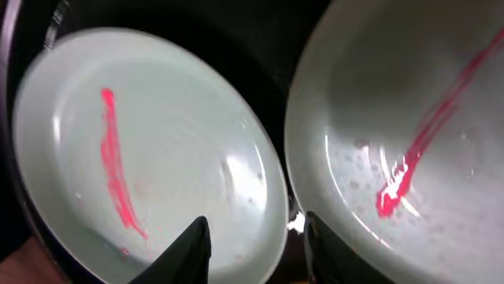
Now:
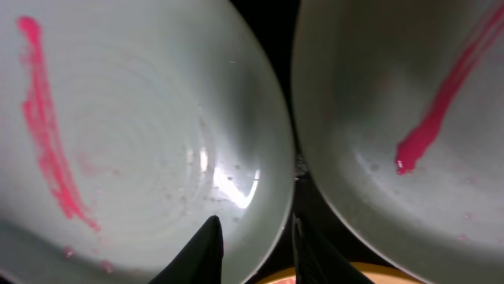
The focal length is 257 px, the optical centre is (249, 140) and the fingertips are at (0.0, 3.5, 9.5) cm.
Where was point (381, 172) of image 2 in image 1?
[366, 214]
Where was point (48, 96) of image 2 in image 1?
[117, 141]
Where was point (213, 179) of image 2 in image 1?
[232, 208]
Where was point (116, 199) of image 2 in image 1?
[159, 217]
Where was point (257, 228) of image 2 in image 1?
[265, 250]
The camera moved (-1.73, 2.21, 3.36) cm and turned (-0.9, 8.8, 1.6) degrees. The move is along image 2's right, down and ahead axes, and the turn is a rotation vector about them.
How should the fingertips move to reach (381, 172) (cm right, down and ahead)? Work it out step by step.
Match in image 1: (366, 214)
Lens distortion: small
Without the rotation = (366, 214) rotated by (0.9, -8.8, -1.6) degrees = (323, 203)
Disparity in x = 323 − 381 = -58 px
Pixels from centre = 323 − 249 = 74 px
Depth = (focal length × move right − pixels from centre × move ahead) ÷ disparity = (257 × (-1.73) − 74 × 3.36) ÷ (-58) = (-444.61 − 248.64) ÷ (-58) = -693.25 ÷ (-58) = 12.0 cm
Right of the camera = (x − centre x) × depth ÷ focal length = (381 − 249) × 12.0 ÷ 257 = 6.2 cm
Down from the camera = (y − centre y) × depth ÷ focal length = (172 − 140) × 12.0 ÷ 257 = 1.5 cm
From the fingertips = (right, down, depth) − fingertips = (6.2, 1.5, 12.0) − (0.0, 3.5, 9.5) = (6.2, -2.0, 2.5) cm
Would the fingertips close on that exact spot? no
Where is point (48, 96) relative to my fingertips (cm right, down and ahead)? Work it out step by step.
Match in image 1: (117, 141)
Lens distortion: small
Without the rotation = (117, 141) rotated by (0.9, -8.8, -1.6) degrees = (62, 141)
Disparity in y = 141 − 96 = 45 px
Pixels from centre = 141 − 140 = 1 px
Depth = (focal length × move down − pixels from centre × move ahead) ÷ disparity = (257 × 2.21 − 1 × 3.36) ÷ 45 = (567.97 − 3.36) ÷ 45 = 564.61 ÷ 45 = 12.5 cm
Right of the camera ≈ -9.9 cm
Down from the camera ≈ -2.2 cm
From the fingertips = (right, down, depth) − fingertips = (-9.9, -2.2, 12.5) − (0.0, 3.5, 9.5) = (-9.9, -5.7, 3.0) cm
Would the fingertips close on that exact spot? no
